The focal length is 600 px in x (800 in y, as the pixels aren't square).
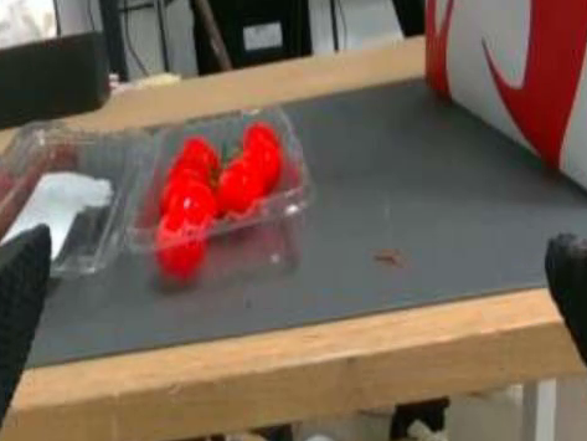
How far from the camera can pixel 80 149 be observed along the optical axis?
1.560 ft

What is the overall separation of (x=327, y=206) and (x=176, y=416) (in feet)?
0.58

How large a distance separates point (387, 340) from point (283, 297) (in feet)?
0.22

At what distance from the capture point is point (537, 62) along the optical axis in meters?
0.41

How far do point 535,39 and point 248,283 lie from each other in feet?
0.74

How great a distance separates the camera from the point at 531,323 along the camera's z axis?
0.31 meters

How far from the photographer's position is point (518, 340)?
0.31 m

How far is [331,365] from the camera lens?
12.01 inches

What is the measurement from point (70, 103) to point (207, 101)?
7.60 inches

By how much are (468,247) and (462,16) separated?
20.6 cm

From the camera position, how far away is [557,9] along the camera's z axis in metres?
0.38

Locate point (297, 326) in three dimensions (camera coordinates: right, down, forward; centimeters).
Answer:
(0.1, 4.2, 32.6)

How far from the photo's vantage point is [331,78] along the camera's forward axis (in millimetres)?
734

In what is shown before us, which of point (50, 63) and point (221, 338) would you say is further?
point (50, 63)

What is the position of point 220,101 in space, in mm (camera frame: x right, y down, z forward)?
(-92, -111, 741)

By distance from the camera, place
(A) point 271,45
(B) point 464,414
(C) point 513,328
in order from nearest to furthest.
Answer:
1. (C) point 513,328
2. (B) point 464,414
3. (A) point 271,45

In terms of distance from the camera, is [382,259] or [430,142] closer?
[382,259]

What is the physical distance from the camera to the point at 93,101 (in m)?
0.79

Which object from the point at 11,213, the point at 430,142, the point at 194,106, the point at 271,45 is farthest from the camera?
the point at 271,45

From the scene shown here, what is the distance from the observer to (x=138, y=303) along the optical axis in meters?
0.35

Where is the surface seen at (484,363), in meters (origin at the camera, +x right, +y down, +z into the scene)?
(0.094, 0.053, 0.308)

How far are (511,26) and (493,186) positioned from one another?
0.09 meters

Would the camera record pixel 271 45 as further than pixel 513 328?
Yes
